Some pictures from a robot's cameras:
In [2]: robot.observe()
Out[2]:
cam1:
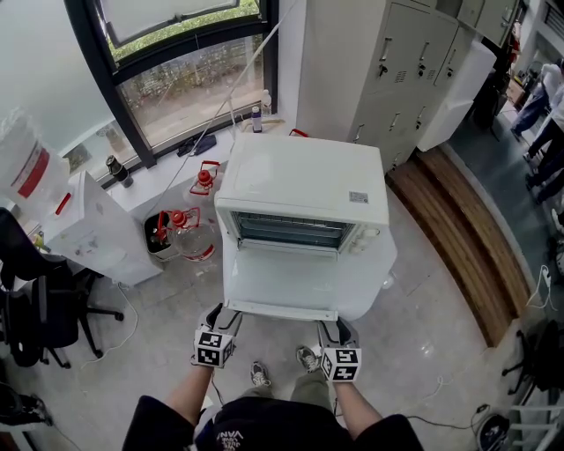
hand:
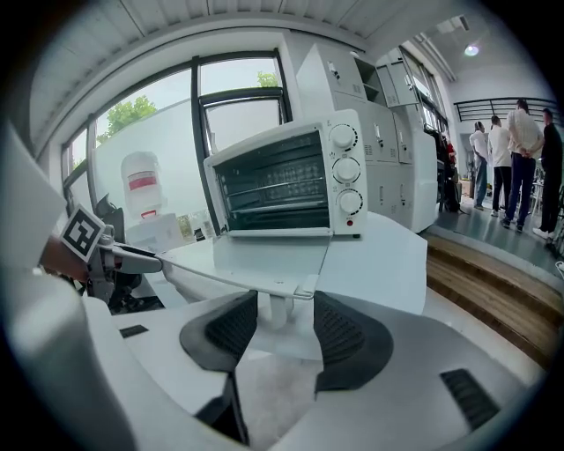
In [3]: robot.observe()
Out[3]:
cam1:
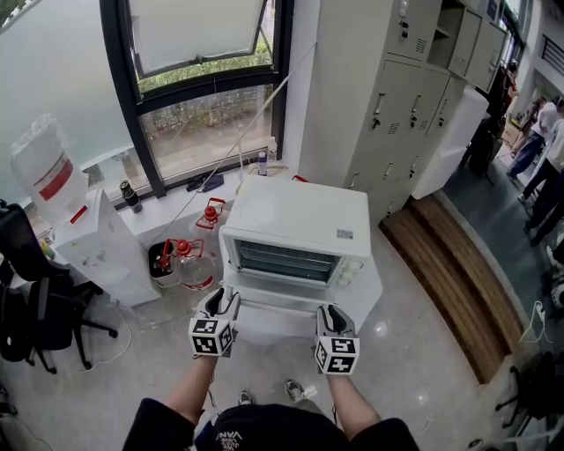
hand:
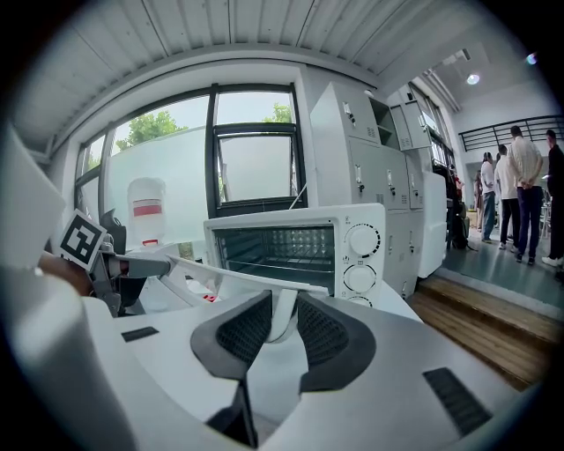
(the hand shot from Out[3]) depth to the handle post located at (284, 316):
100 mm
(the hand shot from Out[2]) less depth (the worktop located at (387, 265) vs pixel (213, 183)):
The worktop located at (387, 265)
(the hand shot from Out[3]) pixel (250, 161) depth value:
1331 mm
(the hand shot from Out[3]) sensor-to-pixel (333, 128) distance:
731 mm
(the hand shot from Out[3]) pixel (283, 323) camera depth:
98 mm
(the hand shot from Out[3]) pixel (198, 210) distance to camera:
1213 mm
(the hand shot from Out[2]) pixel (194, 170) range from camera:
1122 mm
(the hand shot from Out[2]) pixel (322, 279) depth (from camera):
190 mm
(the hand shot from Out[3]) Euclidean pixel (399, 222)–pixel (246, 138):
1628 mm
